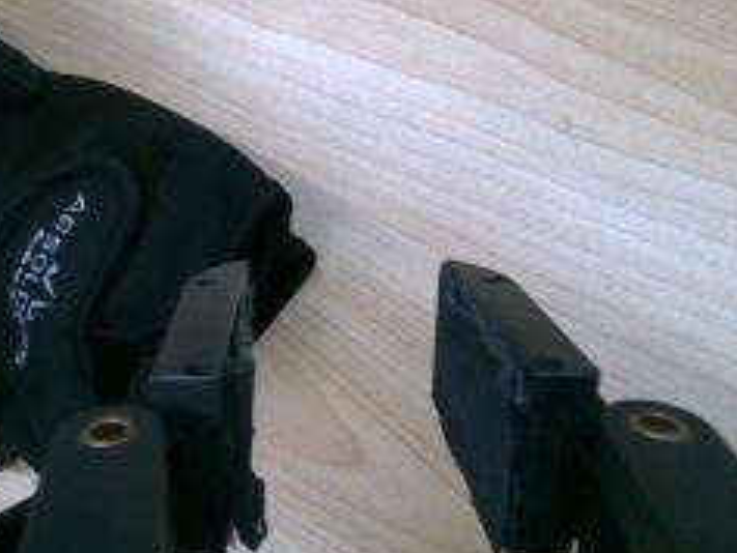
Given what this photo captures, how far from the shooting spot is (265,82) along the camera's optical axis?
20.1 centimetres

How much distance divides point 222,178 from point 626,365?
0.106 meters

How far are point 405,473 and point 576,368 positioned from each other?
0.098 meters

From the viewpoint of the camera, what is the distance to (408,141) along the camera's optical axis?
7.44 inches

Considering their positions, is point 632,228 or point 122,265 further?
point 632,228

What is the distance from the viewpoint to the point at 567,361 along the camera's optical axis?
74 mm

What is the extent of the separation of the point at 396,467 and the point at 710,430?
10.0cm

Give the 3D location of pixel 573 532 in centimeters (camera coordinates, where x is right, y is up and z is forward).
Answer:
(2.2, -2.8, 7.7)

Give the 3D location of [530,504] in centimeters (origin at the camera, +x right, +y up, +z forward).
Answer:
(1.7, -2.5, 7.6)

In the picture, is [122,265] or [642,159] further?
[642,159]

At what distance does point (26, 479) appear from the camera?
0.563 ft

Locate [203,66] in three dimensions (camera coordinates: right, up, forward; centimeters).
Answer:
(-5.2, 6.6, 20.6)

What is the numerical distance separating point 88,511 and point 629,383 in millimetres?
137

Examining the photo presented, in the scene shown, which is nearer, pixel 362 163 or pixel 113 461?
pixel 113 461

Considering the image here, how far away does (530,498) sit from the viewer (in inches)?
3.00

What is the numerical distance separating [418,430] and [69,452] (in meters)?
0.113

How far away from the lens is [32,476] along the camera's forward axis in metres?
0.172

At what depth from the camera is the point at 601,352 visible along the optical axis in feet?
0.548

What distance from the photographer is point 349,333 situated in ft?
0.572

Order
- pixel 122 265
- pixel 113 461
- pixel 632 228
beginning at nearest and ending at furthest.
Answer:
pixel 113 461 < pixel 122 265 < pixel 632 228

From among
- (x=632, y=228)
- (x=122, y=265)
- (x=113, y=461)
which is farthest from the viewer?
(x=632, y=228)

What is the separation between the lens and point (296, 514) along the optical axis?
16.3 cm

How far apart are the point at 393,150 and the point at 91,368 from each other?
0.098 m
